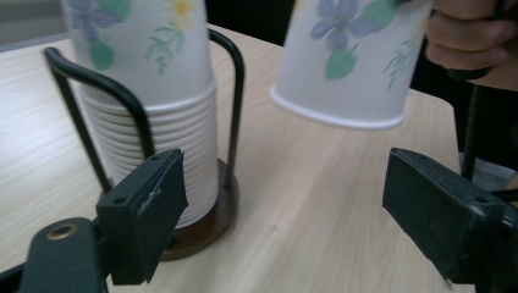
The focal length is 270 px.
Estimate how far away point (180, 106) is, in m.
0.129
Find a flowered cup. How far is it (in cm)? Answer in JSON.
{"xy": [354, 38], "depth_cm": 11.0}
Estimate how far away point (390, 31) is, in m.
0.108
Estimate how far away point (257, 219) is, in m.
0.218
